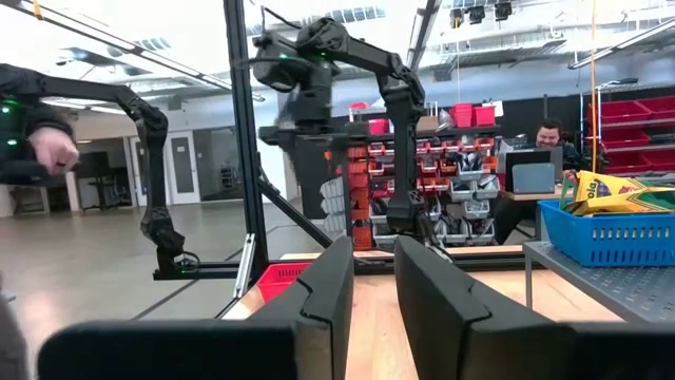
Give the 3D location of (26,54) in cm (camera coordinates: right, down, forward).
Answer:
(-334.4, -145.8, 360.7)

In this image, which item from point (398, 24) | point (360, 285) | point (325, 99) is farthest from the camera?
point (398, 24)

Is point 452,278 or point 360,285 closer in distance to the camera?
point 452,278

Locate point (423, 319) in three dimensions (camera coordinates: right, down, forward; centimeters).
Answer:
(1.9, 2.9, 7.9)

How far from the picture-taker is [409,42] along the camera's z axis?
3698 millimetres

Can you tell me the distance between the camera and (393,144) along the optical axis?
0.772 meters

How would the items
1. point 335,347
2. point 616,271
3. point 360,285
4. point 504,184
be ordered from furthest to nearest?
point 504,184, point 360,285, point 616,271, point 335,347

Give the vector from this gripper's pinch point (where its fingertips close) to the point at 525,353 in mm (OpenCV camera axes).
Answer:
(13, 2, -66)

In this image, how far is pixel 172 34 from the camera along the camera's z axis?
12.386ft

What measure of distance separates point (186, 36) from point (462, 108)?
3228 mm

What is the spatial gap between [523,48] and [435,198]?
273.3cm

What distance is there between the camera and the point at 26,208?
15.942 feet

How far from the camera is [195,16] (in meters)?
3.549

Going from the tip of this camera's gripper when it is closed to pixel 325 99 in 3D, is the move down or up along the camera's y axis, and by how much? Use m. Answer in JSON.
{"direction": "up", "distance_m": 0.162}

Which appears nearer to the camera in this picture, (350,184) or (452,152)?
(452,152)

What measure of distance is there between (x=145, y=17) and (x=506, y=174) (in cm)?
371.9

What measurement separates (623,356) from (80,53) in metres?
4.987

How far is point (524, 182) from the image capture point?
214.6cm

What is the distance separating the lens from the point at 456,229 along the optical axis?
2.441 meters

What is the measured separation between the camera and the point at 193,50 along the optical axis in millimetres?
4102

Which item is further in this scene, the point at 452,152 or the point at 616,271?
the point at 452,152

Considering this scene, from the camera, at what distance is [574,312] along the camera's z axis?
538mm

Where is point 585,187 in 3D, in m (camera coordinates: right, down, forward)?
(0.309, -0.006, 0.432)

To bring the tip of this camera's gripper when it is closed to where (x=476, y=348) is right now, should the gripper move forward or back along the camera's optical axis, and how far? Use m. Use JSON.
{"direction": "back", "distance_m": 0.054}

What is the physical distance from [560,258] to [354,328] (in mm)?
310

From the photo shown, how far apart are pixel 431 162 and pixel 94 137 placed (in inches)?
186.56

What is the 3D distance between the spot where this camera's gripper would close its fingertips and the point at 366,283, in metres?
0.654
